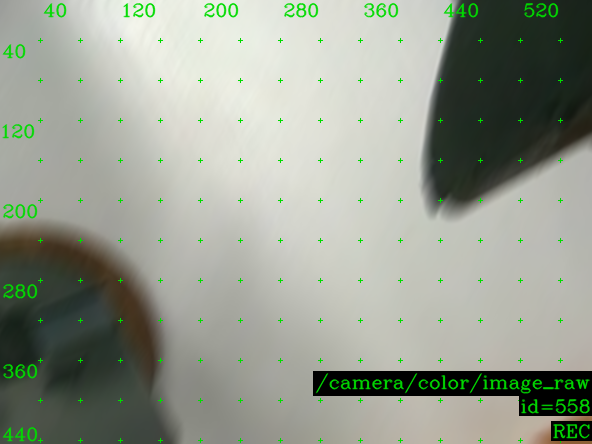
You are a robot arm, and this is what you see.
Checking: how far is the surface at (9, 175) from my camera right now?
Roughly 316 millimeters
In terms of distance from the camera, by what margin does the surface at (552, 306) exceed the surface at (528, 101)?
Roughly 235 millimeters
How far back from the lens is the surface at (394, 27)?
Roughly 354 millimeters
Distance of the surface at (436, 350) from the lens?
Roughly 338 millimeters
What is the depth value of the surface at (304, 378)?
Roughly 327 millimeters
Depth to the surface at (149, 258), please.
Roughly 322 millimeters
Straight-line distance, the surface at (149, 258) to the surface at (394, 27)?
Roughly 131 millimeters
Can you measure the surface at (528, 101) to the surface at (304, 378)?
Roughly 226 millimeters
